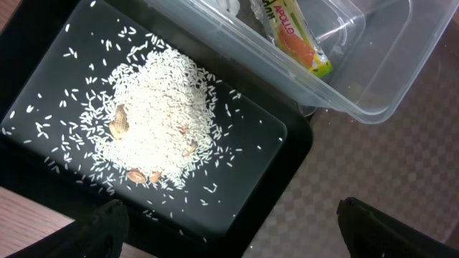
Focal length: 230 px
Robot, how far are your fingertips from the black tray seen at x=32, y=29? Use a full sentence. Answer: The black tray is located 23.1 centimetres from the end effector's fingertips.
